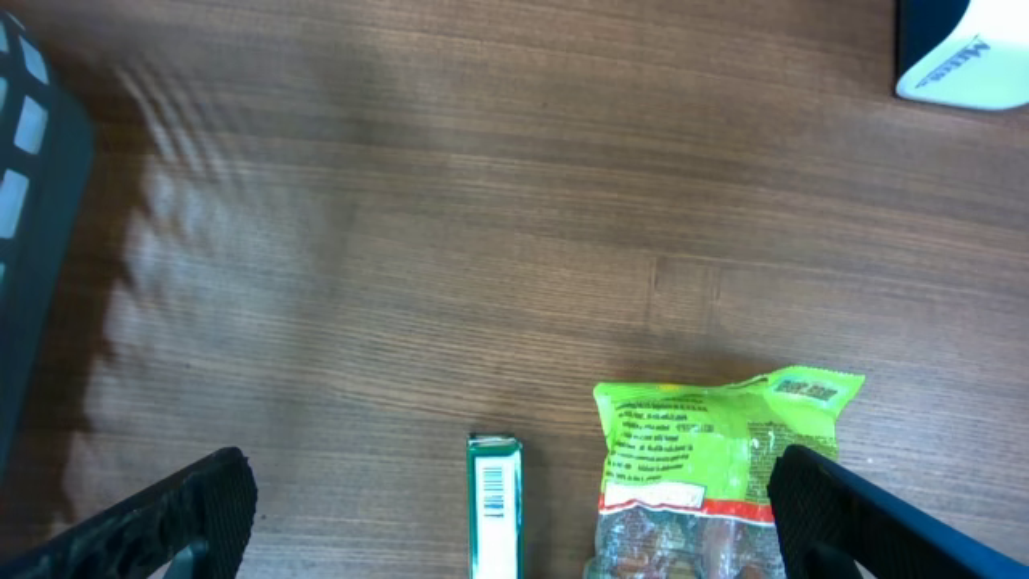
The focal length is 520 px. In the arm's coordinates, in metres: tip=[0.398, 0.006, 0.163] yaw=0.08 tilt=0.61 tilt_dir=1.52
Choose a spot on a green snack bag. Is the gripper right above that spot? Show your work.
Green snack bag: pixel (698, 439)
Where the gripper would land: (481, 405)
Error right in the image ≈ 0.099 m
Error up in the image ≈ -0.013 m
Image right, in the arm's axes = (cos(yaw), sin(yaw)) = (cos(0.08), sin(0.08)) = (0.997, 0.080)
Image up, in the arm's axes = (-sin(yaw), cos(yaw)) = (-0.080, 0.997)
Move = error right × image right + error up × image up = 0.099 × (0.997, 0.080) + (-0.013) × (-0.080, 0.997) = (0.100, -0.005) m
Target = tip + move = (0.398, 0.006) + (0.100, -0.005) = (0.498, 0.001) m
Distance to move = √(0.100² + (-0.005)²) = 0.100 m
Lined up (within 0.02 m)? 0.100 ≥ 0.02, so no
